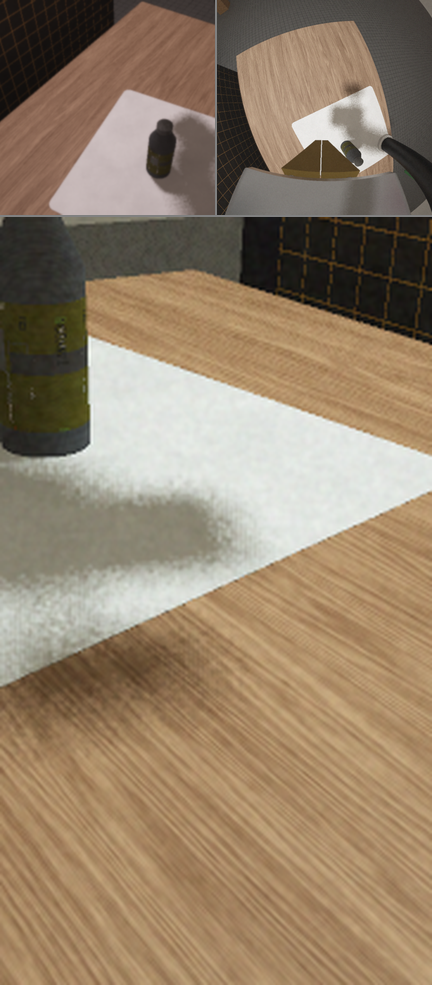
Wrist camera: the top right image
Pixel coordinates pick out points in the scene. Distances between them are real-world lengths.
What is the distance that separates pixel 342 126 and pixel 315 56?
1.011 ft

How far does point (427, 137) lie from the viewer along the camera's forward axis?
4.269 ft

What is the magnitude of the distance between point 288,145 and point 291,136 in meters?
0.046

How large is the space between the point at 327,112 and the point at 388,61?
1247 millimetres

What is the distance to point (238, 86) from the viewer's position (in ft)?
1.708

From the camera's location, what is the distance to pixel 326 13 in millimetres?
1031

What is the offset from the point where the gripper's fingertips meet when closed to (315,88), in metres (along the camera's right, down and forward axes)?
(-0.033, -0.116, 0.306)

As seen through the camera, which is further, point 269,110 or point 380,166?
point 380,166

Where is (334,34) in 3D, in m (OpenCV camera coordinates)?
(0.049, -0.328, 0.411)

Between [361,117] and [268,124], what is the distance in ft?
1.277

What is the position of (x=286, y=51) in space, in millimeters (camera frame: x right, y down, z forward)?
(-161, -236, 393)

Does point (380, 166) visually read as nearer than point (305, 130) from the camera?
No

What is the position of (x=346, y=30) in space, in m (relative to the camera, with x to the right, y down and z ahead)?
(0.108, -0.369, 0.415)

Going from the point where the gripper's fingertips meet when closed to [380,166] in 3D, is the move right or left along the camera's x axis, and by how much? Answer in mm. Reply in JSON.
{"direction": "right", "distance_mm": 308}

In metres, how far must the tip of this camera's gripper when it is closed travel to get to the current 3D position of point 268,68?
0.418

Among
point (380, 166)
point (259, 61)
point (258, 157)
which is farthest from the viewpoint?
point (258, 157)

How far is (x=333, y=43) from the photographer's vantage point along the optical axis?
1.351ft

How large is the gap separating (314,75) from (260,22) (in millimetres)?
1411

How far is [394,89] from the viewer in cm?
116.1

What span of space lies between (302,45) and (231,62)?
1.260 meters

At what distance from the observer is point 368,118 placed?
441mm

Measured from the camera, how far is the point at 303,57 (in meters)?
0.402

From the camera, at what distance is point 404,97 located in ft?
3.896

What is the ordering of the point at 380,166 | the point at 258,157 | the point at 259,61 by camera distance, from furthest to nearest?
the point at 258,157, the point at 380,166, the point at 259,61

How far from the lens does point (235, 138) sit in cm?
38.9

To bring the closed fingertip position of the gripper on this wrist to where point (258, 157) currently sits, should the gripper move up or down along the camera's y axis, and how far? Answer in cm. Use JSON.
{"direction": "down", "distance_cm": 27.3}

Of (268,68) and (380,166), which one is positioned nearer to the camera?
(268,68)
